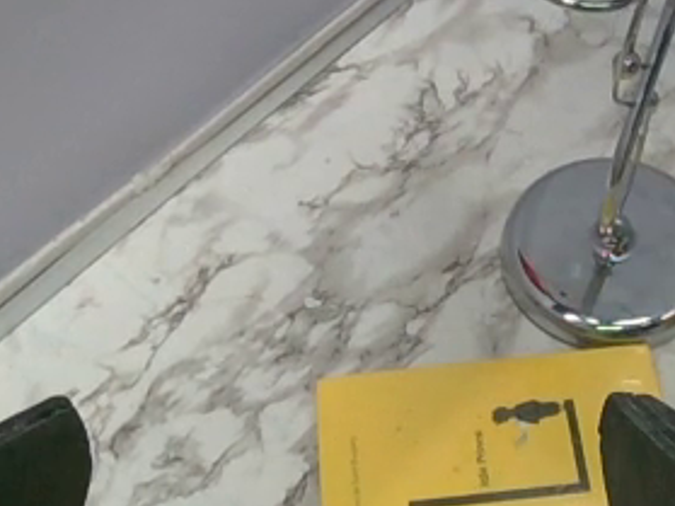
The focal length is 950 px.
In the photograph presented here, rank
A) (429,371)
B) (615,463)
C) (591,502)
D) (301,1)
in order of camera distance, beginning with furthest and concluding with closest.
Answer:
(301,1), (429,371), (591,502), (615,463)

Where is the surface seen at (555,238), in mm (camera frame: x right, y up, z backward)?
(148, 10, -640)

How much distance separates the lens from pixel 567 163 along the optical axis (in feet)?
2.202

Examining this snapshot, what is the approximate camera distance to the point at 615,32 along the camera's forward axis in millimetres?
756

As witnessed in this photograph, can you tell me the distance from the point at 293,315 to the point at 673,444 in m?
0.545

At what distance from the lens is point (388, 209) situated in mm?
693

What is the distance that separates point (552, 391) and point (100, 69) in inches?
14.58

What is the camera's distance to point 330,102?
75.3cm

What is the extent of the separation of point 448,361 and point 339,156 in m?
0.190

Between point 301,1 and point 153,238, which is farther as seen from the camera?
point 301,1

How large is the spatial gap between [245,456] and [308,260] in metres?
0.149

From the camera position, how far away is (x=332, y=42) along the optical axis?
787mm

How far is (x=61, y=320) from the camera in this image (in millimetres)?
677

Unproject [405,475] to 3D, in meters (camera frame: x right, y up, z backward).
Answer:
(0.041, -0.135, -0.570)

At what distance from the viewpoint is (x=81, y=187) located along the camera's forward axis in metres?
0.709

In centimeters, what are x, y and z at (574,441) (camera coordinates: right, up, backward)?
(14.5, -11.5, -56.8)

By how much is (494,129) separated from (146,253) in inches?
10.82

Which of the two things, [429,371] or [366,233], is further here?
[366,233]

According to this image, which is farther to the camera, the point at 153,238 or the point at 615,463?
the point at 153,238

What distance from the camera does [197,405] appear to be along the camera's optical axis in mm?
629

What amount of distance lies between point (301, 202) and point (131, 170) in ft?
0.447

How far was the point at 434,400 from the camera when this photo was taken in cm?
59.4

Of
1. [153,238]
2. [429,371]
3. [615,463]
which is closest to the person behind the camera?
[615,463]
